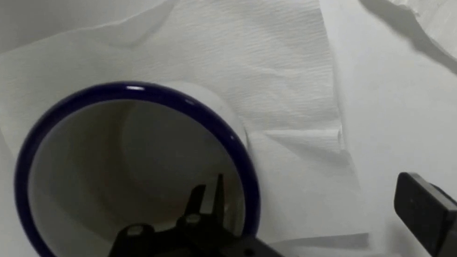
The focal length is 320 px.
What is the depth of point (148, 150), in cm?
19.6
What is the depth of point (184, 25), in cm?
17.6
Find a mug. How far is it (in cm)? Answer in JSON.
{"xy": [137, 140], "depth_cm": 19.4}
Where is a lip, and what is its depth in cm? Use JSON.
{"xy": [162, 95], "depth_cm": 10.9}
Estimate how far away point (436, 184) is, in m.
0.201
